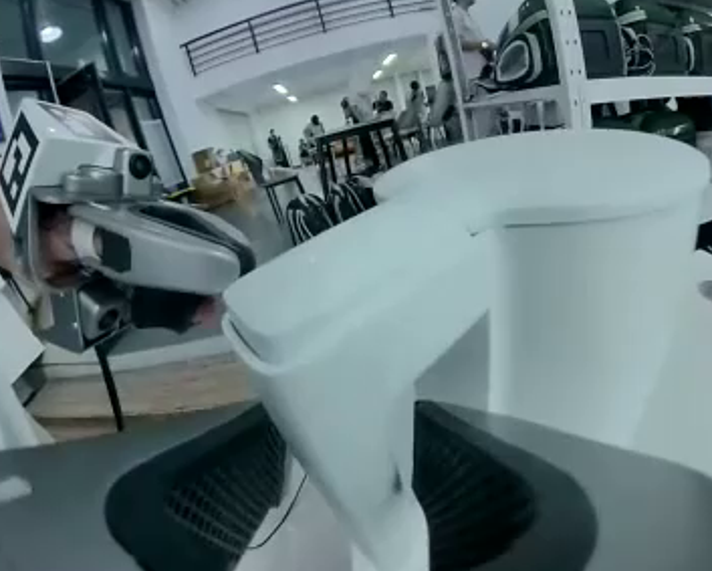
Q: If I'm looking through this camera, how far away is pixel 468,134 in m? Just the number.
A: 1.02
Q: If I'm looking through this camera, how far away is pixel 271,55 in m? Just the number.
A: 5.20
Q: If I'm looking through this camera, how far away is pixel 134,420 in m? Just the number.
A: 1.21
Q: If I'm looking through this camera, how far away is pixel 218,124 in m? Just the number.
A: 5.96
Q: If I'm looking through this camera, how far away is pixel 422,1 in m? Just the number.
A: 4.67
Q: If I'm looking through this camera, how far away is pixel 99,49 in m? Just the number.
A: 3.05
Q: camera to pixel 216,51 distance pls
(Unit: m) Just the number.
A: 5.02
Q: How much is the distance from pixel 271,55 to pixel 218,124 in m? Just the number.
A: 1.93
